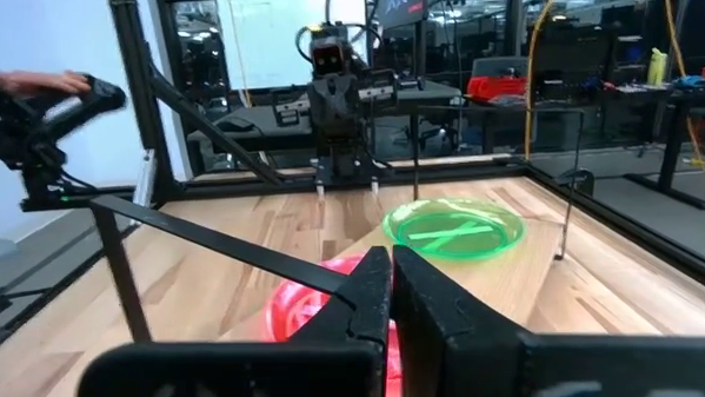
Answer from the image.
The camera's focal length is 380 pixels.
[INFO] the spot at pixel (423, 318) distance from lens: 7.0 cm
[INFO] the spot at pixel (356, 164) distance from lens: 76.9 cm
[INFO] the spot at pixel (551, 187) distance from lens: 67.8 cm
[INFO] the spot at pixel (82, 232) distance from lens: 61.0 cm
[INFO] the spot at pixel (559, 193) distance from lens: 65.5 cm
